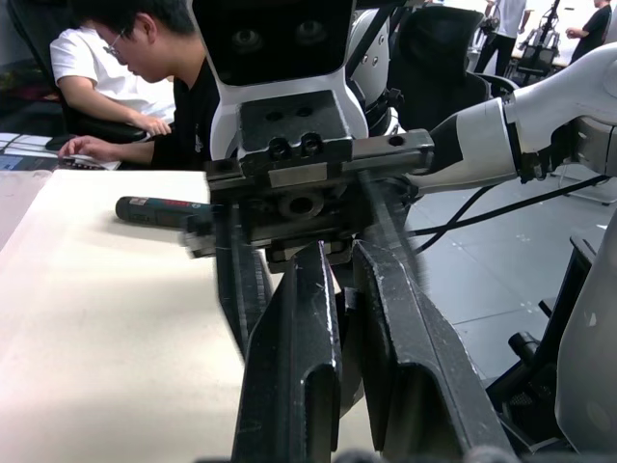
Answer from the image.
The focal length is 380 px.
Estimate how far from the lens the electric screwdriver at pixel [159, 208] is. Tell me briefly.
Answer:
Roughly 50.7 centimetres from the viewpoint.
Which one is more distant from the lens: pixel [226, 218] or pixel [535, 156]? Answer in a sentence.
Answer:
Pixel [535, 156] is further.
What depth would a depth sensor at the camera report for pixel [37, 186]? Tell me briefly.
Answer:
Close to 57.4 centimetres.
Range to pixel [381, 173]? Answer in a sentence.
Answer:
I'd say 12.9 centimetres.
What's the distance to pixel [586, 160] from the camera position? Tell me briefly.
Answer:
27.7 centimetres, roughly.
